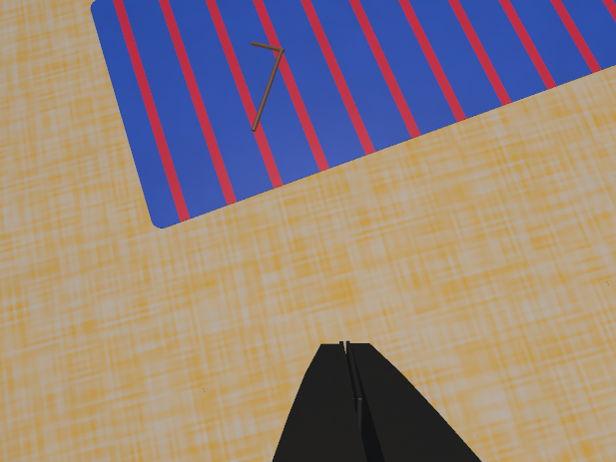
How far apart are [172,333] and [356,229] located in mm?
171

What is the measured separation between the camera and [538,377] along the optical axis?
1.163ft

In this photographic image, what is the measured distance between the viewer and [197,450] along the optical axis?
35.6cm

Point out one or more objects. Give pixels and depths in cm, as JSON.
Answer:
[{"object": "hex key", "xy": [270, 80], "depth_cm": 42.3}]

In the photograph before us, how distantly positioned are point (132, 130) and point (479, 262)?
0.318 metres

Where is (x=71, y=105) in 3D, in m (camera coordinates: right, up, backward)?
(-0.216, 0.115, -0.434)

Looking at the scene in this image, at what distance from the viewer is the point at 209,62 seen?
1.427 feet

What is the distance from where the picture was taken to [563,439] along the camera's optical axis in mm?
343

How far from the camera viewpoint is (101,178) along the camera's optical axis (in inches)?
16.33

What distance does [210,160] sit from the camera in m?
0.412

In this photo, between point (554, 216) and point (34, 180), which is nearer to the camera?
point (554, 216)

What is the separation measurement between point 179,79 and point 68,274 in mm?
197

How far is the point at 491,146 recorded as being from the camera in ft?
1.314

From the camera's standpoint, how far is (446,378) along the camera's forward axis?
0.358 metres

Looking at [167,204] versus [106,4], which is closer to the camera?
[167,204]

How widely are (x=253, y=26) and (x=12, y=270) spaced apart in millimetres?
301

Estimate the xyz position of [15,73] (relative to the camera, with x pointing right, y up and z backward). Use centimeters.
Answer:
(-27.4, 14.8, -44.5)

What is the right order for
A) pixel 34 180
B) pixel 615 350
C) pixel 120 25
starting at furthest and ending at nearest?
pixel 120 25 → pixel 34 180 → pixel 615 350
